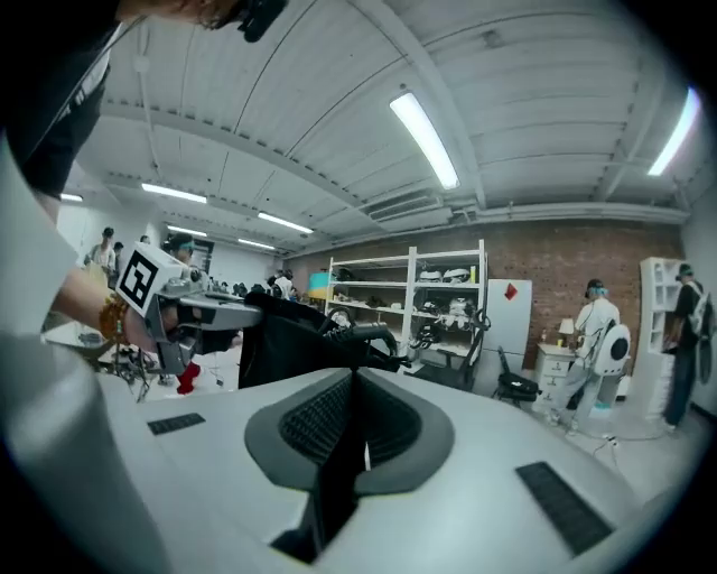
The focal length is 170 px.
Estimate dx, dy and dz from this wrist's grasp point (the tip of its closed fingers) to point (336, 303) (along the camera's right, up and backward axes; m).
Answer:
(-0.423, -0.323, -3.455)

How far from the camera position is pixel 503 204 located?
2.093 meters

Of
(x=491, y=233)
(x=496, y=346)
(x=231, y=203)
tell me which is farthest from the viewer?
(x=231, y=203)

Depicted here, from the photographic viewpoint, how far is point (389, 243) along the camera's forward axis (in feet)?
11.626

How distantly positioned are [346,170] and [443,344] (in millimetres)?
2793

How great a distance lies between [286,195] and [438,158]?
268.0 centimetres

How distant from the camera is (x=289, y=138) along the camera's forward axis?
5.193 feet

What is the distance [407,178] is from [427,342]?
2.329m

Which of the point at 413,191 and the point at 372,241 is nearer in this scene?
the point at 413,191

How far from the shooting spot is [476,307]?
5.974 ft

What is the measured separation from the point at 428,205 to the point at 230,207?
13.229 feet

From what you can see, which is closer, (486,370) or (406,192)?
(486,370)

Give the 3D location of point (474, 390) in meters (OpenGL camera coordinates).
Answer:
(1.457, -1.304, -1.652)

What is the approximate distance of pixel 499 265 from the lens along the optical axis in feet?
6.845

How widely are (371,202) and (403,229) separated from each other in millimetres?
863

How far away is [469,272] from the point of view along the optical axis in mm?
2056

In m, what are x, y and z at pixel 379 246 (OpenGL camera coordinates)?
(0.502, 0.889, -3.734)

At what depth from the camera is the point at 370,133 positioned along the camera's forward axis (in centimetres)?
149.2

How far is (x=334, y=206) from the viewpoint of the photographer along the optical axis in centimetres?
317.6

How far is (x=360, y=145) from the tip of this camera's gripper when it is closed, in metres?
2.323

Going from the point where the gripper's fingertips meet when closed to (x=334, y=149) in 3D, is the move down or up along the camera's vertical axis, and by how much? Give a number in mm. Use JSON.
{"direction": "up", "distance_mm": 1755}

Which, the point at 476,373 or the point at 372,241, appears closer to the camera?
the point at 476,373

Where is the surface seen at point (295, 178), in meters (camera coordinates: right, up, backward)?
(-0.982, 1.701, -2.351)

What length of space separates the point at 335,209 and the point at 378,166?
142.9 cm

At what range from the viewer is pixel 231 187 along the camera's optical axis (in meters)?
2.539

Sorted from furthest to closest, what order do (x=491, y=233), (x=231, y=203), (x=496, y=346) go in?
(x=231, y=203) → (x=491, y=233) → (x=496, y=346)

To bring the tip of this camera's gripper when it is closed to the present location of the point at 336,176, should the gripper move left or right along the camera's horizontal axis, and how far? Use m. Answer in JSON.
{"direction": "left", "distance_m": 0.302}
